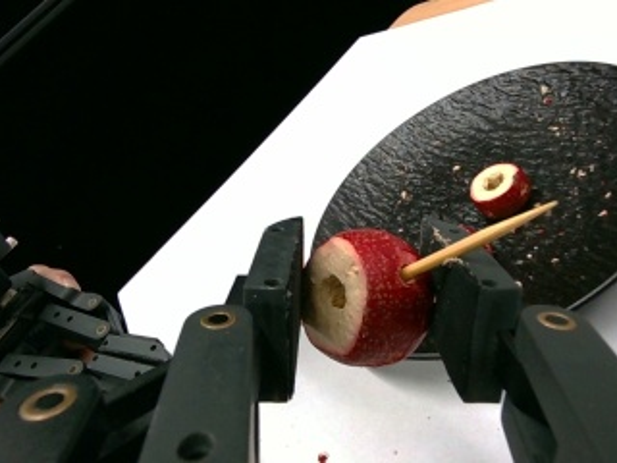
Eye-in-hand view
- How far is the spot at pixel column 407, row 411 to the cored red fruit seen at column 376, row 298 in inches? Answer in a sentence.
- Taking depth into account, the spot at pixel column 407, row 411 and the cored red fruit seen at column 376, row 298 are 5 inches apart.
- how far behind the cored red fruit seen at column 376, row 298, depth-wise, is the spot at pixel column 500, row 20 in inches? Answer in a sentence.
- Seen from the camera, the spot at pixel column 500, row 20 lies further off than the cored red fruit seen at column 376, row 298 by about 12 inches.
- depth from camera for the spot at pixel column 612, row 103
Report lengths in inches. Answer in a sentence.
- Measured from the camera, the spot at pixel column 612, row 103 is 8 inches away.
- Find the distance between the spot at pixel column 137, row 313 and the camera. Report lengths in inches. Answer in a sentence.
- From the lens, the spot at pixel column 137, row 313 is about 20 inches away.
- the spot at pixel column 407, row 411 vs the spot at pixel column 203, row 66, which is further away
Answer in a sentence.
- Between the spot at pixel column 407, row 411 and the spot at pixel column 203, row 66, the greater distance from the camera belongs to the spot at pixel column 203, row 66.
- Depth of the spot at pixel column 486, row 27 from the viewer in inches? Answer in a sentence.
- Looking through the camera, the spot at pixel column 486, row 27 is about 15 inches away.
